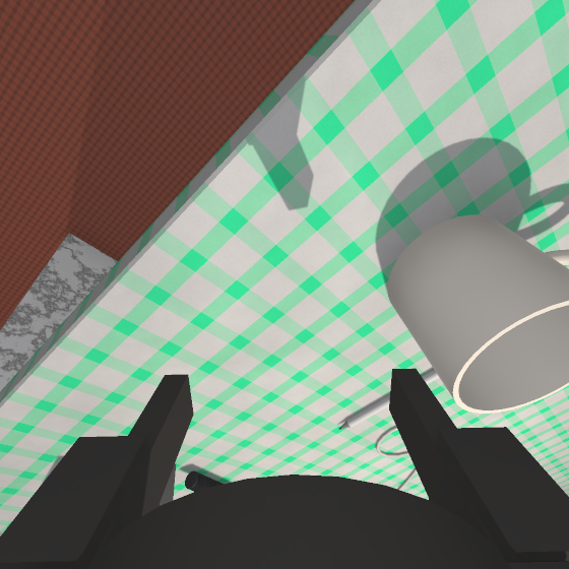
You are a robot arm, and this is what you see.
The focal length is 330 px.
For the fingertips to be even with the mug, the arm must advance 1.2 inches.
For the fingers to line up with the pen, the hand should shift 3.5 inches to the right.
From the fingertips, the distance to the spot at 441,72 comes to 6.2 inches.
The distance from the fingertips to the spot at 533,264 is 5.2 inches.
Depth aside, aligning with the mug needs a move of 3.6 inches to the right and 1.1 inches up.
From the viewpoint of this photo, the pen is 12.2 inches away.
